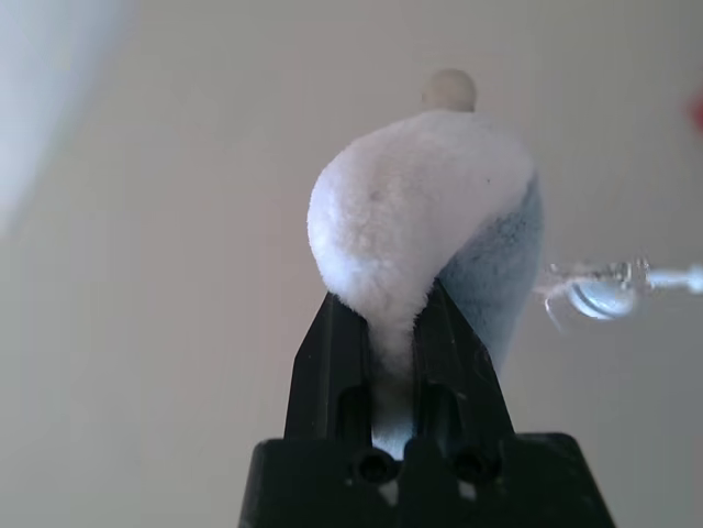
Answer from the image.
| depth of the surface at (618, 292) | 176mm |
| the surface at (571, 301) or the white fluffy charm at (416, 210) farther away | The surface at (571, 301) |
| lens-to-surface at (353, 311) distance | 99mm |
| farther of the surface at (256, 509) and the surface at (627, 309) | The surface at (627, 309) |
